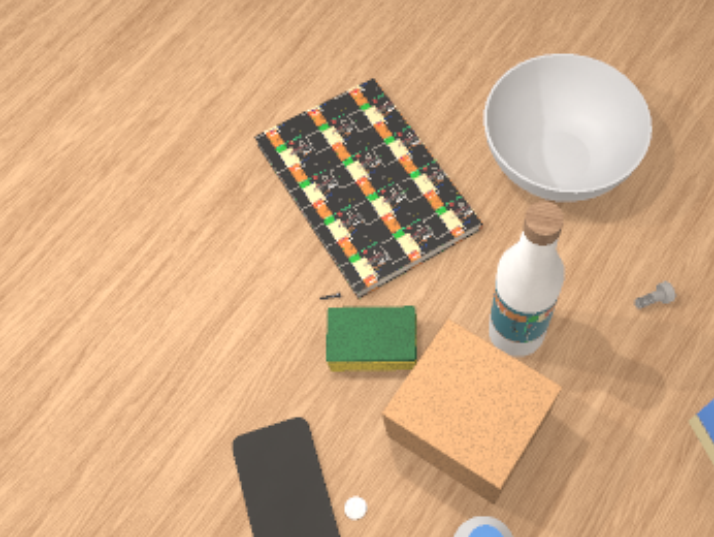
**Question:** Is the distance from the camera to the spot at 547,98 smaller than the distance from the camera to the phone located at 287,507? Return a boolean.
**Answer:** false

**Question:** camera distance: the bottle located at 529,283 less than the bowl located at 566,127? Return a boolean.
**Answer:** true

**Question:** how far the spot at 595,116 from the bottle located at 529,283
(Unit: centimeters)
**Answer:** That's roughly 33.2 centimeters.

